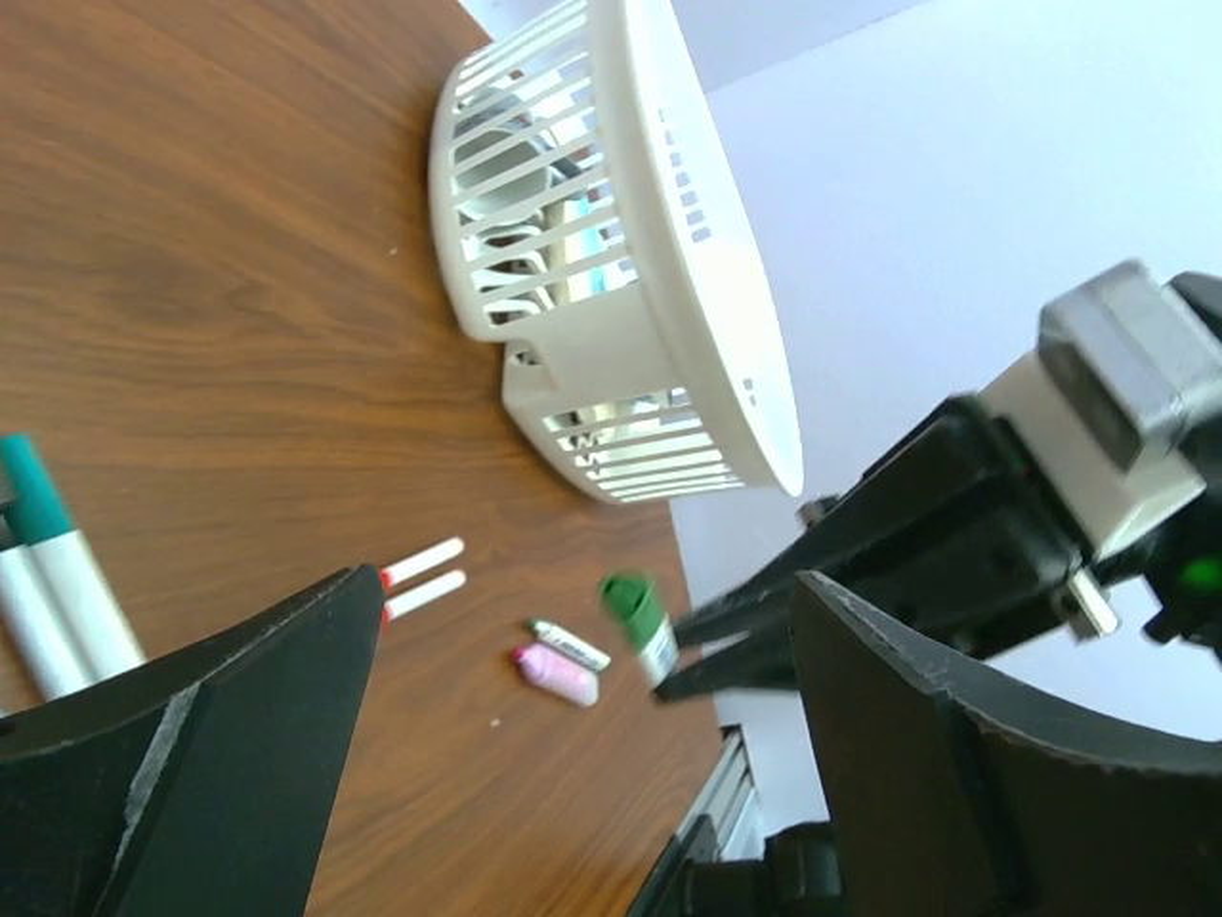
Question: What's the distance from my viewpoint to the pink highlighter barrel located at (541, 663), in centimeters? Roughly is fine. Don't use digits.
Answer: Forty-five centimetres

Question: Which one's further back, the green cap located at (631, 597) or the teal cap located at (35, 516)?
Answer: The teal cap

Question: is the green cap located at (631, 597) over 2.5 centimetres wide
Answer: No

